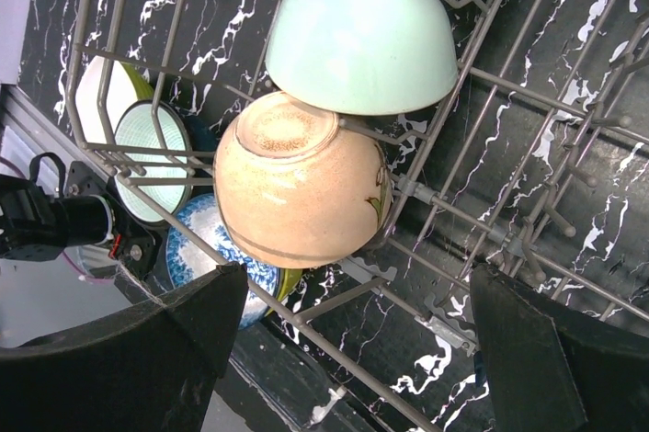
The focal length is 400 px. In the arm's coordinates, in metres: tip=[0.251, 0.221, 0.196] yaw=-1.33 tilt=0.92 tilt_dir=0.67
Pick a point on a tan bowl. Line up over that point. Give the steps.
Tan bowl: at (301, 175)
Spot straight below the gripper: (474, 233)
Offset right in the image ≈ -0.056 m
Offset up in the image ≈ 0.041 m
Image right, in the arm's axes = (cos(yaw), sin(yaw)) = (cos(-1.33), sin(-1.33)) = (0.238, -0.971)
Image up, in the arm's axes = (-sin(yaw), cos(yaw)) = (0.971, 0.238)
Move = offset right · image right + offset up · image up = -0.056 · (0.238, -0.971) + 0.041 · (0.971, 0.238) = (0.026, 0.064) m
Target = tip + move = (0.251, 0.221) + (0.026, 0.064) = (0.277, 0.285) m
Distance to move = √(0.026² + 0.064²) = 0.069 m
Already lined up (within 0.02 m)? 0.069 ≥ 0.02, so no
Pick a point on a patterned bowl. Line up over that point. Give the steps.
Patterned bowl: at (190, 262)
Spot straight below the gripper: (474, 233)
Offset right in the image ≈ -0.235 m
Offset up in the image ≈ -0.029 m
Image right, in the arm's axes = (cos(yaw), sin(yaw)) = (cos(-1.33), sin(-1.33)) = (0.238, -0.971)
Image up, in the arm's axes = (-sin(yaw), cos(yaw)) = (0.971, 0.238)
Move = offset right · image right + offset up · image up = -0.235 · (0.238, -0.971) + (-0.029) · (0.971, 0.238) = (-0.084, 0.221) m
Target = tip + move = (0.251, 0.221) + (-0.084, 0.221) = (0.167, 0.442) m
Distance to move = √((-0.084)² + 0.221²) = 0.236 m
Already lined up (within 0.02 m)? 0.236 ≥ 0.02, so no
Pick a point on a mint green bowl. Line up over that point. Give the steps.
Mint green bowl: at (360, 57)
Spot straight below the gripper: (474, 233)
Offset right in the image ≈ -0.028 m
Offset up in the image ≈ 0.101 m
Image right, in the arm's axes = (cos(yaw), sin(yaw)) = (cos(-1.33), sin(-1.33)) = (0.238, -0.971)
Image up, in the arm's axes = (-sin(yaw), cos(yaw)) = (0.971, 0.238)
Move = offset right · image right + offset up · image up = -0.028 · (0.238, -0.971) + 0.101 · (0.971, 0.238) = (0.091, 0.051) m
Target = tip + move = (0.251, 0.221) + (0.091, 0.051) = (0.342, 0.272) m
Distance to move = √(0.091² + 0.051²) = 0.104 m
Already lined up (within 0.02 m)? 0.104 ≥ 0.02, so no
